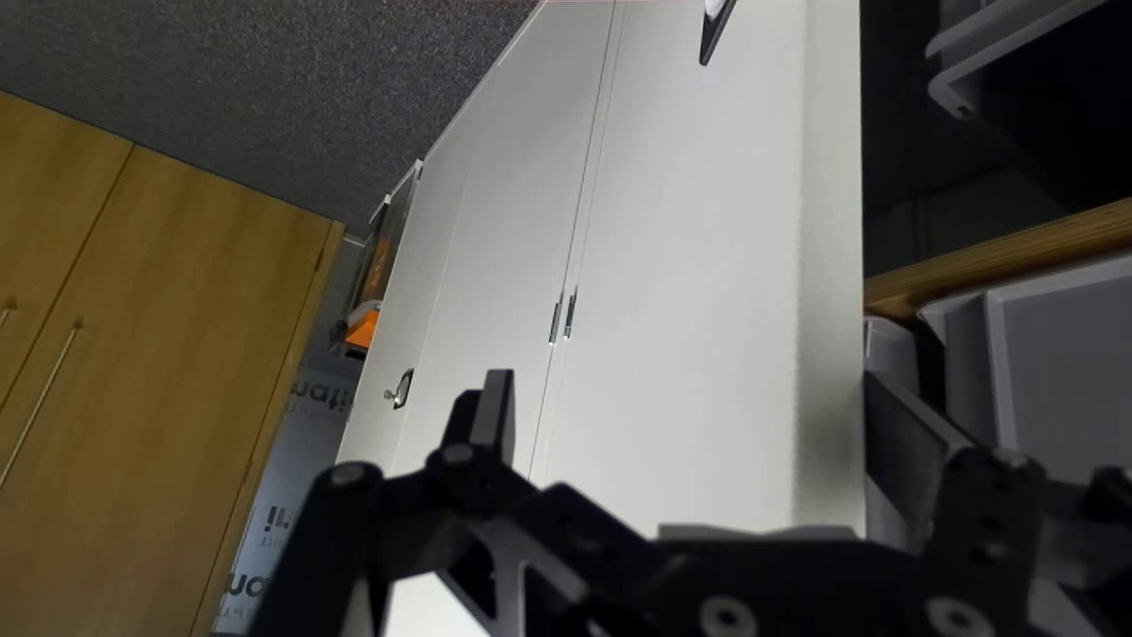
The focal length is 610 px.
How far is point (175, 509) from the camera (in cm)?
237.9
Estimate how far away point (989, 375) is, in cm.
38.3
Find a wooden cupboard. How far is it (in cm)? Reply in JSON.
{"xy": [167, 380], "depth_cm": 247.0}
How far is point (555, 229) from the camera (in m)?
0.963
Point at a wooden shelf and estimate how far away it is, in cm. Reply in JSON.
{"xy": [1017, 252], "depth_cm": 39.2}
